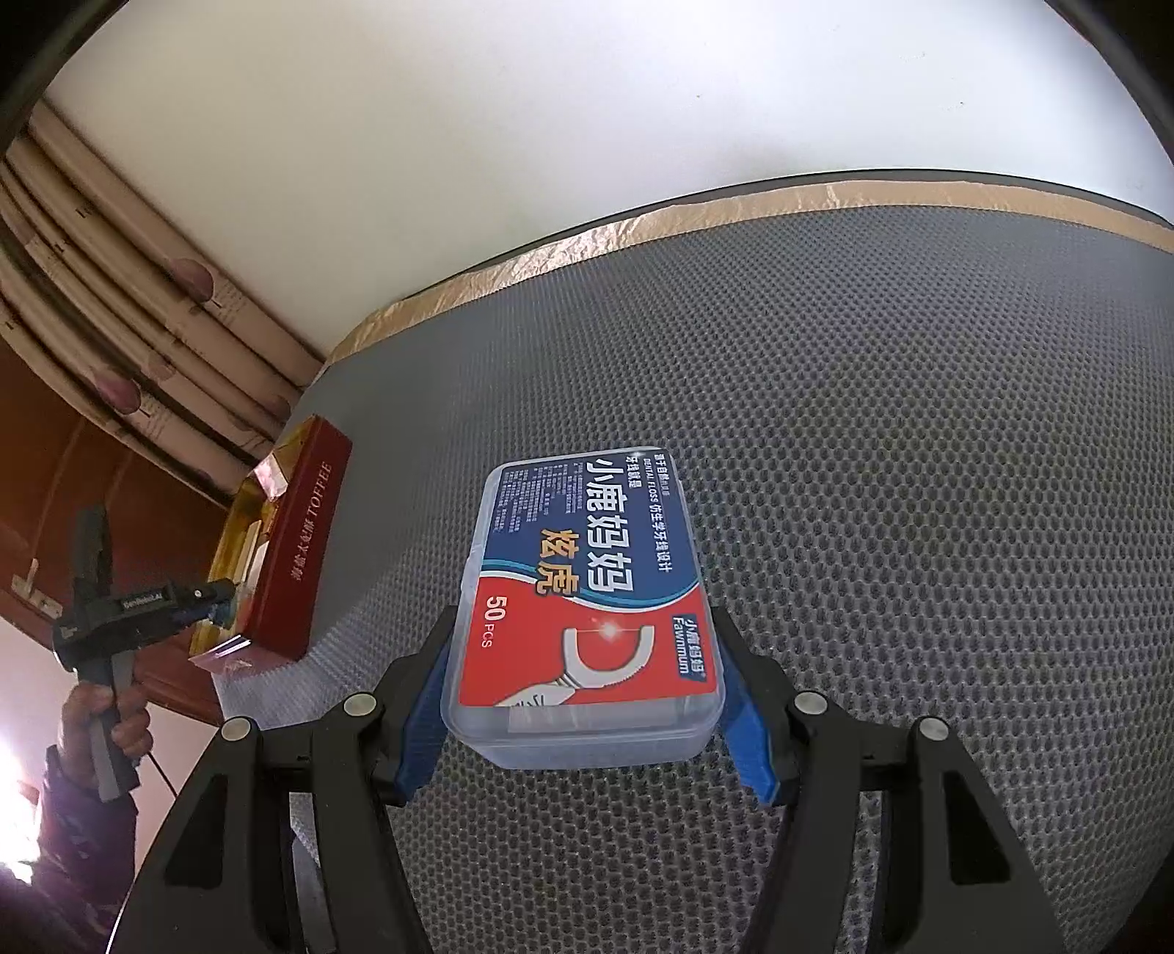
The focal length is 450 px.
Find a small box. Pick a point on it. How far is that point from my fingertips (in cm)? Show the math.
Where the fingertips would meet: at (585, 623), depth ≈ 12.9 cm
Small box: at (585, 657), depth ≈ 8.9 cm
Forward = object depth − fingertip depth = 8.9 − 12.9 = -4.0 cm
Right of the fingertips ≈ 0.0 cm
Down from the fingertips ≈ -0.4 cm
Straight-line distance = √(forward² + right² + down²) = √((-4.0)² + 0.0² + (-0.4)²) = 4.0 cm
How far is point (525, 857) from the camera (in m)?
0.149
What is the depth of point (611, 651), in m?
0.090
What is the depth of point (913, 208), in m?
0.204
